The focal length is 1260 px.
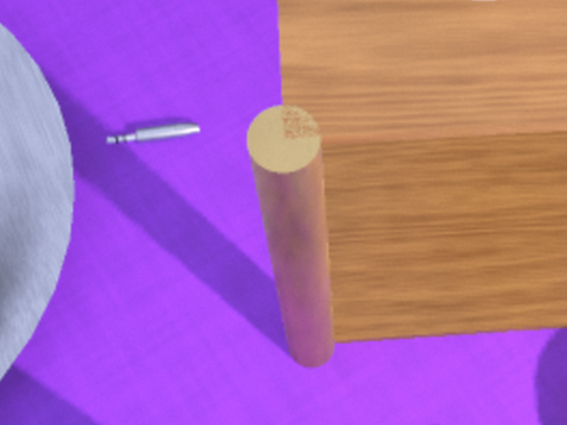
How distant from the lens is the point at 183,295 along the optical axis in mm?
546

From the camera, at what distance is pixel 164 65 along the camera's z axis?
0.59 metres

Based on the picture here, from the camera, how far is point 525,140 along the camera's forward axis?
557 millimetres

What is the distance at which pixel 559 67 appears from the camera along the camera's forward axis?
33.7 cm
